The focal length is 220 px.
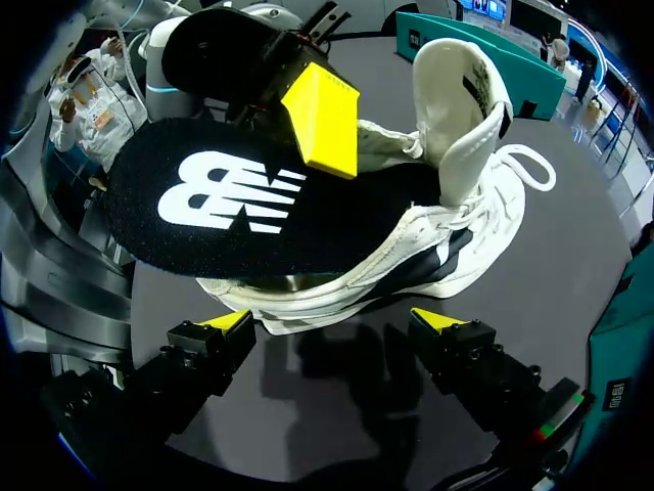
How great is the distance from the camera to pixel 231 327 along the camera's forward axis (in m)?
0.09

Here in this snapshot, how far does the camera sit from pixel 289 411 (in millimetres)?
142

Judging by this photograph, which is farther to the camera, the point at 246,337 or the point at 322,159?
the point at 246,337

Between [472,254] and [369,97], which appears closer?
[472,254]

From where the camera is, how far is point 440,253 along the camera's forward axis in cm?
11.7

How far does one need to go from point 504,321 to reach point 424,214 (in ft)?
0.55

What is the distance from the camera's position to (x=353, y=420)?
13.2 centimetres

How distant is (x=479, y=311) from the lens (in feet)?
0.51

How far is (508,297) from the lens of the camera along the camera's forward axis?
0.15 metres

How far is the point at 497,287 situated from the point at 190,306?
0.32 m

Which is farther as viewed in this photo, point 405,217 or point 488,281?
point 488,281

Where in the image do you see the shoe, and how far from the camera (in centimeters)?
[450,226], 10.0 centimeters

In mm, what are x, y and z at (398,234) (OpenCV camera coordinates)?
(28, -1, 84)

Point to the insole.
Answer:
(226, 205)

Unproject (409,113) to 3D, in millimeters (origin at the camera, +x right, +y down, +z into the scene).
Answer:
(126, -194, 285)

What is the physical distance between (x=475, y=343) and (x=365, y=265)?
0.06 metres

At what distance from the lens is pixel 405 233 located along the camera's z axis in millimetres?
84

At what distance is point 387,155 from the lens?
4.95 inches
